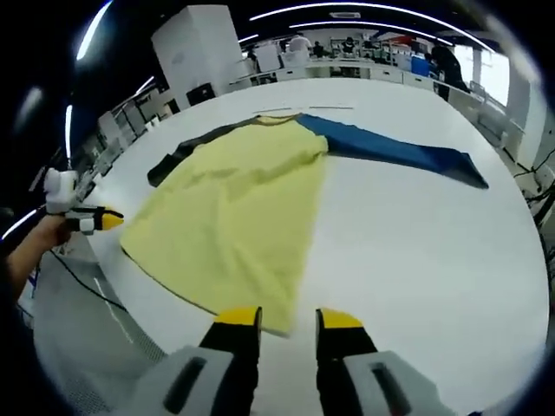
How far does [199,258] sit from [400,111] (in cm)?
55.8

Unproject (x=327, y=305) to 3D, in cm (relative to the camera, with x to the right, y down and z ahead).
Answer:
(3.5, 6.8, 13.9)

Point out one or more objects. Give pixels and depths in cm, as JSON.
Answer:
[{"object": "white table", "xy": [416, 250], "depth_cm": 14.6}, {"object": "yellow garment", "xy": [239, 208], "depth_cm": 22.8}]

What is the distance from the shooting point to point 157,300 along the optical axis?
172mm

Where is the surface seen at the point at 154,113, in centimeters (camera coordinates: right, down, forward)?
(-402.5, -342.4, 375.7)

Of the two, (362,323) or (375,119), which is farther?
(375,119)

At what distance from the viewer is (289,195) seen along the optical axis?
0.222 meters

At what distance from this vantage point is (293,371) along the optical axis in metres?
0.109

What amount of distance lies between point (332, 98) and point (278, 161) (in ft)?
1.278

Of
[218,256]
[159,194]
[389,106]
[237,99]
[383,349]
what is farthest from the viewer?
[237,99]

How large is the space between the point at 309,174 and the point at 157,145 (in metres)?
0.779

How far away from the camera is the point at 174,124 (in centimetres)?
80.0

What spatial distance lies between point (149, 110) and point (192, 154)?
612.0cm

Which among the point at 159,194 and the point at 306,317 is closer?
the point at 306,317

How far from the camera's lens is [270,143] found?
0.314 metres

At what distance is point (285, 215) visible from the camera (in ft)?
0.670

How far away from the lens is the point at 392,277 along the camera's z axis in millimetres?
138

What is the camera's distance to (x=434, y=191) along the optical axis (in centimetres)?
18.2
